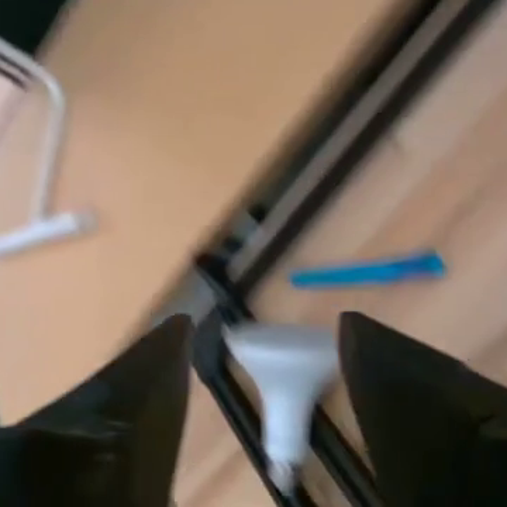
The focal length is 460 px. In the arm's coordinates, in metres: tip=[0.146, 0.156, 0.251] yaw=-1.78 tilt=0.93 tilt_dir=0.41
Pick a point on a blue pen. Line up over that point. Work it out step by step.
Blue pen: at (368, 268)
Where the gripper would land: (481, 396)
Offset right in the picture ≈ -0.068 m
Offset up in the picture ≈ 0.107 m
Picture right, in the arm's axes = (cos(yaw), sin(yaw)) = (cos(-1.78), sin(-1.78)) = (-0.208, -0.978)
Picture up, in the arm's axes = (-sin(yaw), cos(yaw)) = (0.978, -0.208)
Move = offset right · picture right + offset up · picture up = -0.068 · (-0.208, -0.978) + 0.107 · (0.978, -0.208) = (0.119, 0.044) m
New position = tip + move = (0.146, 0.156) + (0.119, 0.044) = (0.265, 0.200) m
Distance to move = √(0.119² + 0.044²) = 0.127 m
Lined up before moving (within 0.02 m)? 0.127 ≥ 0.02, so no
